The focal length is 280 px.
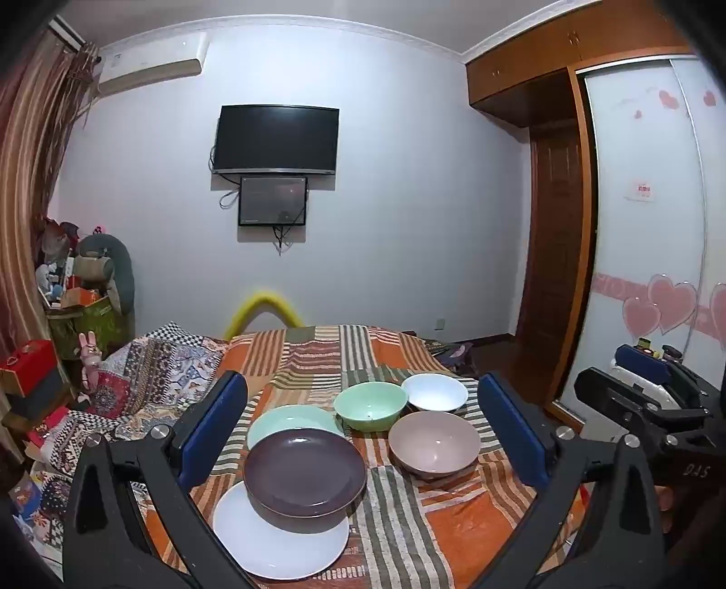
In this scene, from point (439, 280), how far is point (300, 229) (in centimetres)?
105.0

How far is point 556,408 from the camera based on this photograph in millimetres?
1210

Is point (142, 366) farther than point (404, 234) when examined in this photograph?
No

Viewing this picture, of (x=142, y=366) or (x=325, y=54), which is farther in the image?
(x=325, y=54)

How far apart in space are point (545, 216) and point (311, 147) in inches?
73.94

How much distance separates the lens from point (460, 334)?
7.222 feet

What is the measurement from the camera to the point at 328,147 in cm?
148.4

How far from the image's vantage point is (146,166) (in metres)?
1.191

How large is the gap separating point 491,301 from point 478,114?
159.4 cm

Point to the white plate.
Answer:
(277, 539)

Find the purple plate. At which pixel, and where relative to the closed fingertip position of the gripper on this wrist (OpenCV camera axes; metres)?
(305, 471), offset (-0.091, 0.245, 0.233)

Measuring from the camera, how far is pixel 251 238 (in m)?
1.531

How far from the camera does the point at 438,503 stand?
32.5 centimetres

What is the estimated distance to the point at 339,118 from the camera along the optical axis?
4.950 feet

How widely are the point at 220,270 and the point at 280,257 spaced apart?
0.380m

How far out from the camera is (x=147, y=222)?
1.280 metres

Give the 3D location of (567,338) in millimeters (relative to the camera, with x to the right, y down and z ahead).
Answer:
(1076, 241, 1176)

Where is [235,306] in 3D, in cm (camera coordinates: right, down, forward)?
(-79.2, 8.4, 158.4)

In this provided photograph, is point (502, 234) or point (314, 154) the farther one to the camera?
point (502, 234)
